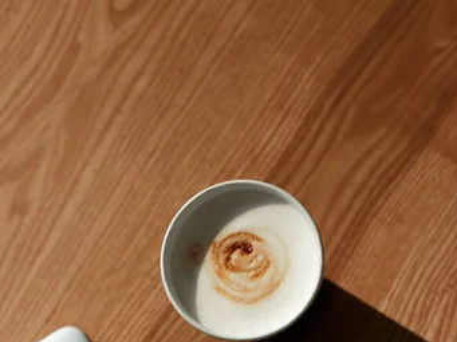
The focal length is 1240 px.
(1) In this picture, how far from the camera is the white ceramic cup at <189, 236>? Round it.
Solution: Around 70 cm.
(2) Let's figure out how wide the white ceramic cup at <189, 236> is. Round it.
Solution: Around 9 cm.
